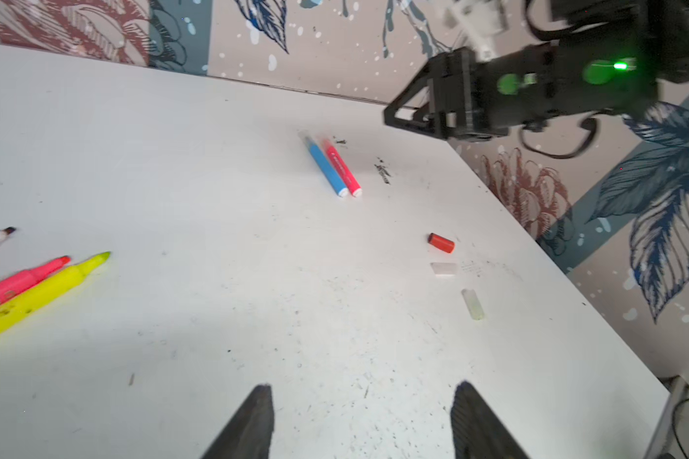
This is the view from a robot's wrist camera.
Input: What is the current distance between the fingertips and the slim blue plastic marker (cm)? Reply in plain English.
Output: The fingertips are 43.1 centimetres from the slim blue plastic marker.
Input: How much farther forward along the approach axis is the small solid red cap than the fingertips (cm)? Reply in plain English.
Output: Around 36.2 centimetres to go.
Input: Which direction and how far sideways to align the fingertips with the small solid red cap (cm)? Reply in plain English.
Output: Roughly 11.9 centimetres to the right.
